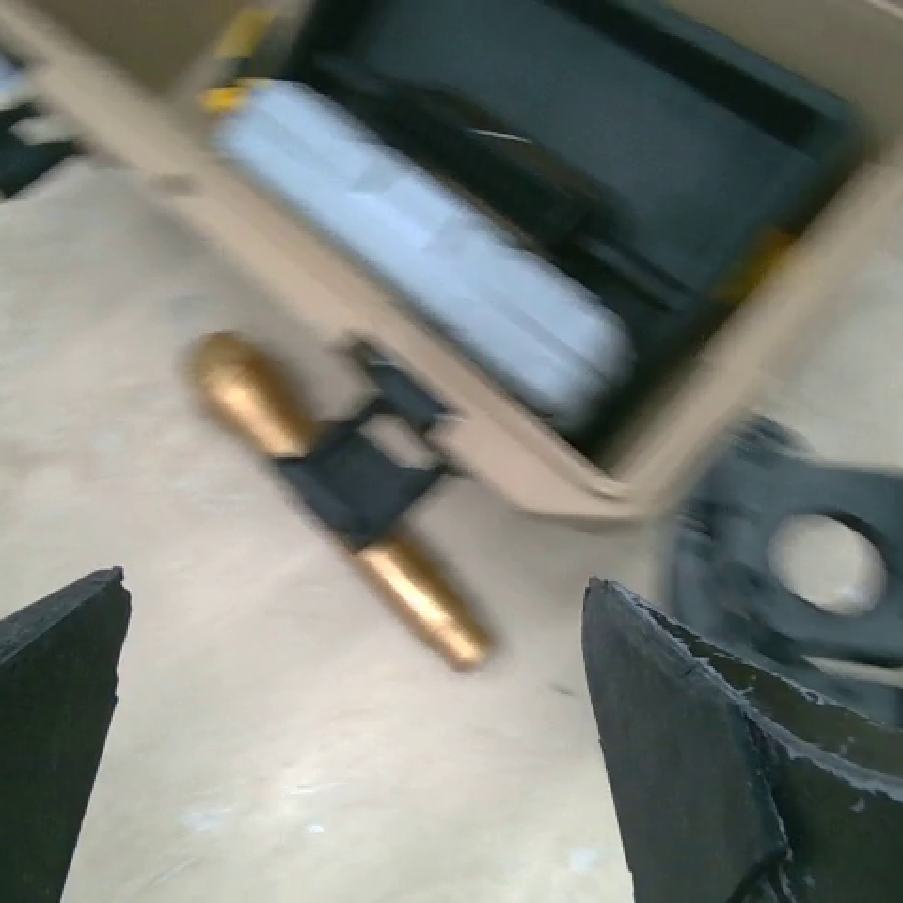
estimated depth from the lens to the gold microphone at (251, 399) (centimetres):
44
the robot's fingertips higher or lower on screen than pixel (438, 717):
higher
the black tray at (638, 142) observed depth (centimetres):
40
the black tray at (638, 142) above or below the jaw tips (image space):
above
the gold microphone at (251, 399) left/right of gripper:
left
